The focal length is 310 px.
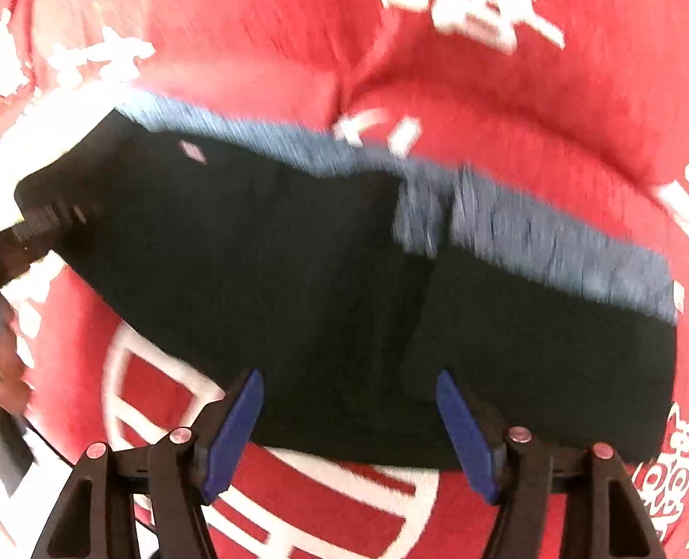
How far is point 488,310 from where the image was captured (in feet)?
0.595

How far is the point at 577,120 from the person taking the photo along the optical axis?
18.5 cm

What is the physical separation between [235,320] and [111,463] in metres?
0.136

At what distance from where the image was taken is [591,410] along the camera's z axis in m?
0.152

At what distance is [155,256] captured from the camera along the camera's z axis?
0.203 m

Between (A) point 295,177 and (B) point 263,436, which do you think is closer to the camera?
(B) point 263,436

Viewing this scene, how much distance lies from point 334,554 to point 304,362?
0.130 metres

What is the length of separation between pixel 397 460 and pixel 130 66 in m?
0.555

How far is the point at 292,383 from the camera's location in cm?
17.7

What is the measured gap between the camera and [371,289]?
193 millimetres

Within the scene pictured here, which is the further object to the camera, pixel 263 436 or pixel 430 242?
pixel 430 242

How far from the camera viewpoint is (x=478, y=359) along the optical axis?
172 millimetres

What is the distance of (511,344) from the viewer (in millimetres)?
172

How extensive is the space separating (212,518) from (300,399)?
0.111m

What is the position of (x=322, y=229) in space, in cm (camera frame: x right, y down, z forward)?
(-1.5, -3.4, 20.9)

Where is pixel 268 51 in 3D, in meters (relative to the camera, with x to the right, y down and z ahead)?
(-0.080, -0.242, 0.259)

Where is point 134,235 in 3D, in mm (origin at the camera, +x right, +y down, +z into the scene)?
(-168, -37, 208)

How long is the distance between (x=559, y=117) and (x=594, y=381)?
0.216 meters

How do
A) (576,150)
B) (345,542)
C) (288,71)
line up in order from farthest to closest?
(288,71) → (576,150) → (345,542)

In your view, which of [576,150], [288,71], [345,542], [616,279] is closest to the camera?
[345,542]

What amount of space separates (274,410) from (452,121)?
0.272 m

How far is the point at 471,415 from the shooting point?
81mm
